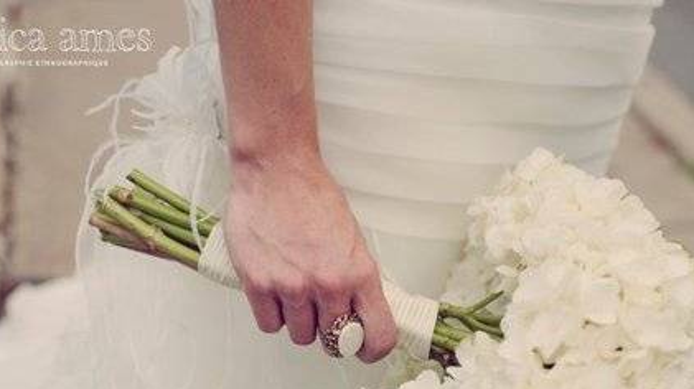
Question: Is the width of the white ribbon wrap near (398, 299) above 84 millimeters?
Answer: Nope

Question: Along whichever side is longest, how long is the white ribbon wrap near (398, 299)? Roughly is fine.
Answer: 133 millimeters

Question: Report the longest visible dimension of the bundled stem near (177, 243). Roughly is fine.
Answer: 242 millimeters

